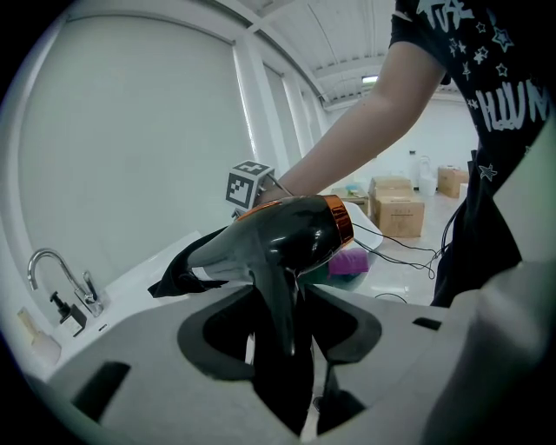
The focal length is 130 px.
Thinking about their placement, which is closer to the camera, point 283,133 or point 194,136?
point 194,136

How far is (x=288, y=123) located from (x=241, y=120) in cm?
98.3

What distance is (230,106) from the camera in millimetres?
850

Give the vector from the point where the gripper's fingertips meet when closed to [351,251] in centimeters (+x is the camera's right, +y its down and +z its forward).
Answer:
(23.8, 4.8, 29.1)

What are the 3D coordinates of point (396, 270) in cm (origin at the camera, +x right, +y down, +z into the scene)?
(47.4, 19.8, 40.0)

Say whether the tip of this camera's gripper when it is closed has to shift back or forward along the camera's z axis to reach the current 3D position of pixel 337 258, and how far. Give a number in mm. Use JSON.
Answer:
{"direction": "forward", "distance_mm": 291}

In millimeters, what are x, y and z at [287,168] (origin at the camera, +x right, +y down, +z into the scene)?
(98, -522, 1229)

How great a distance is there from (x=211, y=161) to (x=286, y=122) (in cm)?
140.4

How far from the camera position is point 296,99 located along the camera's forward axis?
1.587 metres

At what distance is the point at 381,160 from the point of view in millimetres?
2553

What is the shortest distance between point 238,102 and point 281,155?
0.645 meters

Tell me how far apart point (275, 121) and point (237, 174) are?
122.9 centimetres

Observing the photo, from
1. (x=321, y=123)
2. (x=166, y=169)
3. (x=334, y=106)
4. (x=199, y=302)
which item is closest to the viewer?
(x=199, y=302)

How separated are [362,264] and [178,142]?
3.413 ft

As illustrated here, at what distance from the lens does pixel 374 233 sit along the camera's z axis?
568mm

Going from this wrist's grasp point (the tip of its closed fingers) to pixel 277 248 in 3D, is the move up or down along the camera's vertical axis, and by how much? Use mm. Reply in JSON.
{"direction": "up", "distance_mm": 32}

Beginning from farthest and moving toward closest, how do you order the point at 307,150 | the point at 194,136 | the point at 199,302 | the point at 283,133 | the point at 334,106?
the point at 334,106
the point at 307,150
the point at 283,133
the point at 194,136
the point at 199,302

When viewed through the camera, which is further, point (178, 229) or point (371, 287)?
point (178, 229)

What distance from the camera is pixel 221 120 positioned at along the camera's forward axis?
0.793 metres

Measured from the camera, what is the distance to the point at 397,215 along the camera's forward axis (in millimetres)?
1105

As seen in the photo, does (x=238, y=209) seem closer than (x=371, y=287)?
Yes

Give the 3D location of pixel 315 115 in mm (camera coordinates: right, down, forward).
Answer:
(784, -2209, 2232)

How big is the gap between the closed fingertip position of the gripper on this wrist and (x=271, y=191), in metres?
0.159

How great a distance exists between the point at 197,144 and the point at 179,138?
119 mm

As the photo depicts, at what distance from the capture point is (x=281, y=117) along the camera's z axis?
58.57 inches

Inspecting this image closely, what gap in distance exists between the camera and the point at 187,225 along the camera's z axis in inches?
25.07

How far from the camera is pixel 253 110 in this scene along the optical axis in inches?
38.84
